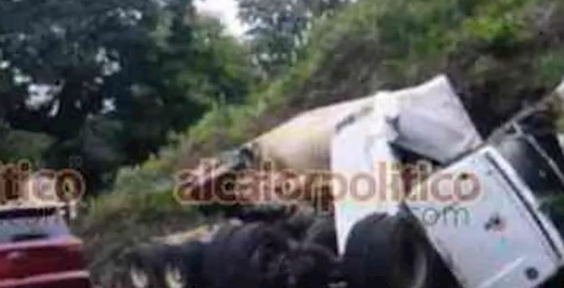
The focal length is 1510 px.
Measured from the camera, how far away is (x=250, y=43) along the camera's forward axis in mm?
38564

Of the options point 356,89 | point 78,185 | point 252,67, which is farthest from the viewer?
point 252,67

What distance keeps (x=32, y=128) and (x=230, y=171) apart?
4870 mm

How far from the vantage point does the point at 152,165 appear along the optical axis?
18304 mm

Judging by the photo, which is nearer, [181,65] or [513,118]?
[513,118]

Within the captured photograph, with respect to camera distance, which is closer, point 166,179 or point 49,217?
point 49,217

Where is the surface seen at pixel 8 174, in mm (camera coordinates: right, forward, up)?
(-2323, 12836, -257)

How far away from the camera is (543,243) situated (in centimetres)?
1210

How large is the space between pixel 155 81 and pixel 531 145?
527 centimetres

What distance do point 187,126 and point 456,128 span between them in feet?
17.7

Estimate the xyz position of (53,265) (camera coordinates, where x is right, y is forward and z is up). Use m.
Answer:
(-1.92, 12.76, -1.02)

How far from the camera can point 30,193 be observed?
13.4 metres

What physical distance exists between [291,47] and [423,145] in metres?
24.3

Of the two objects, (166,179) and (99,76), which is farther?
(166,179)

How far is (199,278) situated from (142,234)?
13.9 ft

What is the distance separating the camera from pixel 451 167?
501 inches

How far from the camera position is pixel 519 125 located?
44.4ft

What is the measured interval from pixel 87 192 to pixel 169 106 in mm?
2508

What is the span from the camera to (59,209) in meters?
13.6

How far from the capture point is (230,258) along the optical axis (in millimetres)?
13805

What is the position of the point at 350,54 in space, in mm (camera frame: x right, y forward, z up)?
(1048, 23060, 1365)

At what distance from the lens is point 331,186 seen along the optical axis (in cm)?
1531

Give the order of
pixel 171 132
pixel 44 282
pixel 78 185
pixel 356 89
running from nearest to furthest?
pixel 44 282, pixel 78 185, pixel 171 132, pixel 356 89
